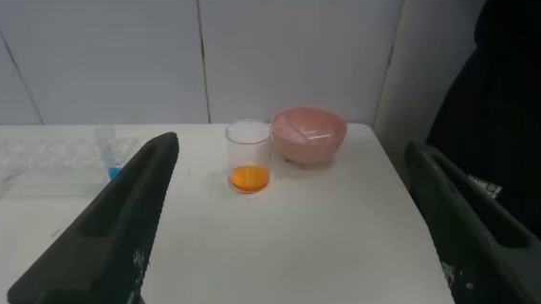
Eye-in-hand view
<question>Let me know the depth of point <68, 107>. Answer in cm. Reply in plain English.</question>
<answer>Point <68, 107> is at a depth of 70.8cm.</answer>
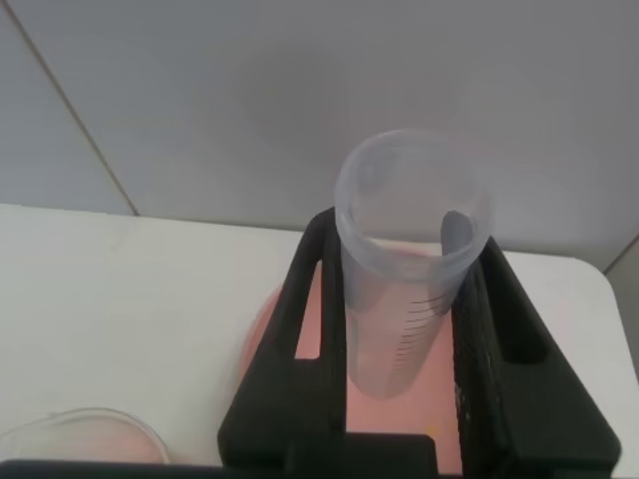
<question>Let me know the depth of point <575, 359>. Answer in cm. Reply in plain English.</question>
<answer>Point <575, 359> is at a depth of 28.6cm.</answer>
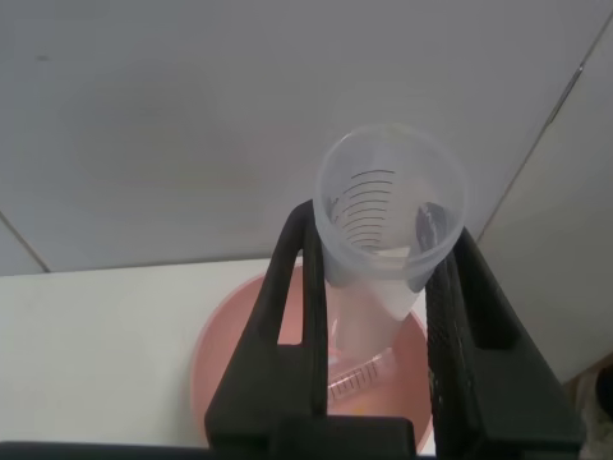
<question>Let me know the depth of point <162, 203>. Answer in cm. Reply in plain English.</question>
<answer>Point <162, 203> is at a depth of 32.3cm.</answer>
